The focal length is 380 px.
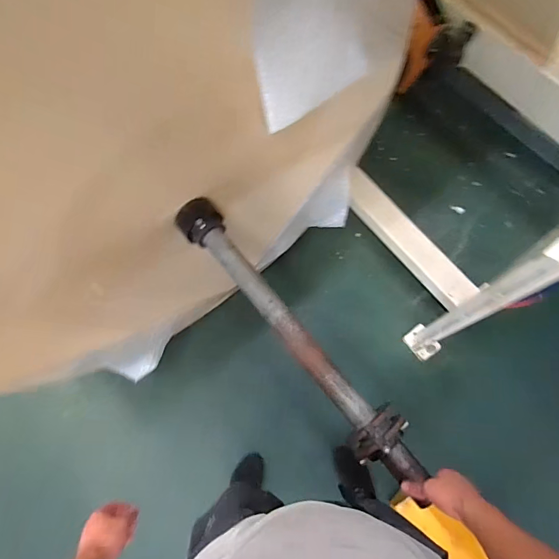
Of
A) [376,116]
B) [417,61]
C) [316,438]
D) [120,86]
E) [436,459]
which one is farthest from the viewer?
[417,61]

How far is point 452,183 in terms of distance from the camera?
1.88 meters

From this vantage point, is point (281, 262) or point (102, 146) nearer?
point (102, 146)

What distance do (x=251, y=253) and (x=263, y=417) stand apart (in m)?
0.64

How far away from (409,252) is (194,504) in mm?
1314

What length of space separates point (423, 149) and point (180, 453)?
6.051ft

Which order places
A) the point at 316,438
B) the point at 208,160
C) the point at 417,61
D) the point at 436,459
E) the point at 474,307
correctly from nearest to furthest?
the point at 208,160
the point at 474,307
the point at 316,438
the point at 436,459
the point at 417,61

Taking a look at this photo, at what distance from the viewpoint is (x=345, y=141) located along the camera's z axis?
3.949 ft

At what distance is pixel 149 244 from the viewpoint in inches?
38.40

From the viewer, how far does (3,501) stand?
1452mm

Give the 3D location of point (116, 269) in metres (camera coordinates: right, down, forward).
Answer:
(-0.399, -0.024, 0.930)

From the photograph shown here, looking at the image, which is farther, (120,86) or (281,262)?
(281,262)

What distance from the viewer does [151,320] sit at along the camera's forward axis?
1204 mm

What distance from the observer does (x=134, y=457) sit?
1526mm

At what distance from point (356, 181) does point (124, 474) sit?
1502mm

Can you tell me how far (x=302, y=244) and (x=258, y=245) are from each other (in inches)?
16.80

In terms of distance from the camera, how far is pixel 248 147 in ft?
3.25

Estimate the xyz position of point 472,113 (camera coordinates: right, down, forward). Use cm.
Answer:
(101.1, -86.7, 198.8)

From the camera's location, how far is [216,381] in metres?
1.54

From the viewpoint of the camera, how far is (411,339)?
1.53 metres

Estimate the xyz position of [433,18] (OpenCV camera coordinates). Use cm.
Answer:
(74.8, -126.8, 184.0)

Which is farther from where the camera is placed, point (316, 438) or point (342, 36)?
point (316, 438)

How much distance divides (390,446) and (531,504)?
1.21m
